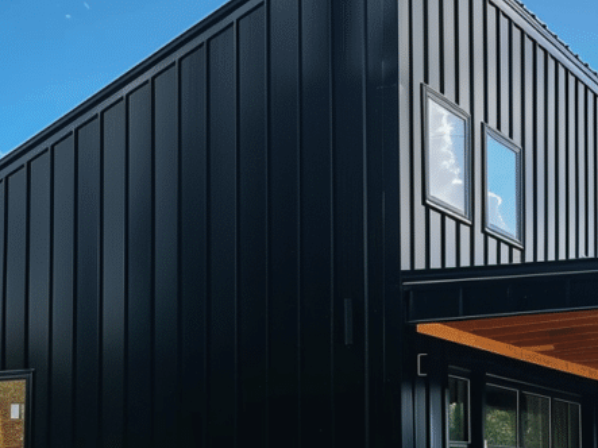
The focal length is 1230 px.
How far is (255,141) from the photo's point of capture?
10.4 m

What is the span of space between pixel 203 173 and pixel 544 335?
322 centimetres

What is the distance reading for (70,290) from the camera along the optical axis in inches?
445

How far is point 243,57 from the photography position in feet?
34.9

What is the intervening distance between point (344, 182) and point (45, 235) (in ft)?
10.8

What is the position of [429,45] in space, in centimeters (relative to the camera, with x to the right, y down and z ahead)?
(108, -147, 1015)

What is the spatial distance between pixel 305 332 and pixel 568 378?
3.41m

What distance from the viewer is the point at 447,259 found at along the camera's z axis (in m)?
10.1

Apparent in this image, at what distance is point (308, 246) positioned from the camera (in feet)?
32.3

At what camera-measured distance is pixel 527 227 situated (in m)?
11.5

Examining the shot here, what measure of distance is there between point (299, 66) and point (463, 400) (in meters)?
3.06

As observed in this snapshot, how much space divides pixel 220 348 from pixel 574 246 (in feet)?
14.3

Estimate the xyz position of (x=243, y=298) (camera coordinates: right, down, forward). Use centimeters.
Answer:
(-45, 62, 1019)

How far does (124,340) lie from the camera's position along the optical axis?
1087 cm

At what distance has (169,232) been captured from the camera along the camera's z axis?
10.8m

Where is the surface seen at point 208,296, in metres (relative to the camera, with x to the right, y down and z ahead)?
(-0.76, 0.61, 10.42)

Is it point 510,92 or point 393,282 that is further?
point 510,92

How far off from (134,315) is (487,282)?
357cm

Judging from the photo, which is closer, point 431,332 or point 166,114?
point 431,332

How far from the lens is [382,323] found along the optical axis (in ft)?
30.4

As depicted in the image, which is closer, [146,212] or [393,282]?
[393,282]
